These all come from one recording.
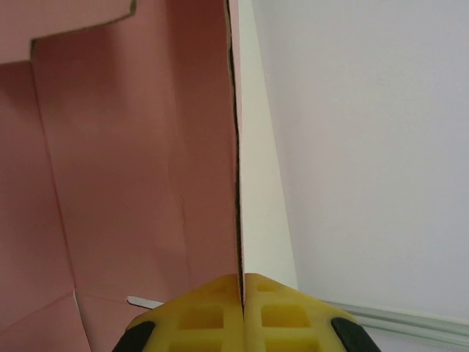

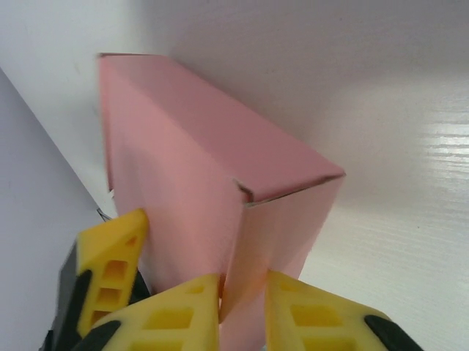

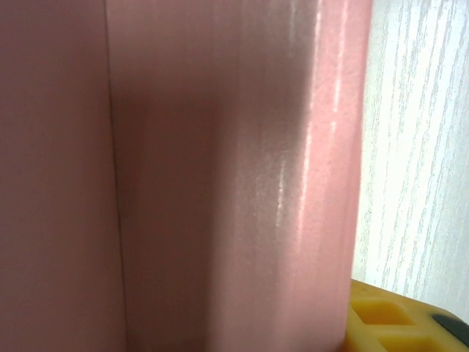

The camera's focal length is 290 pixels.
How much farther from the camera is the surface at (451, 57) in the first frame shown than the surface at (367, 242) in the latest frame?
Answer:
204 mm.
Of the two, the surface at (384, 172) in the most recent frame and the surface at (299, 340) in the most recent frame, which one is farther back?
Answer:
The surface at (384, 172) in the most recent frame.
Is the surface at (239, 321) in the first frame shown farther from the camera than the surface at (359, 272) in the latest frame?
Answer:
No.
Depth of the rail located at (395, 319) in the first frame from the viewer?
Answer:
Approximately 554 mm.
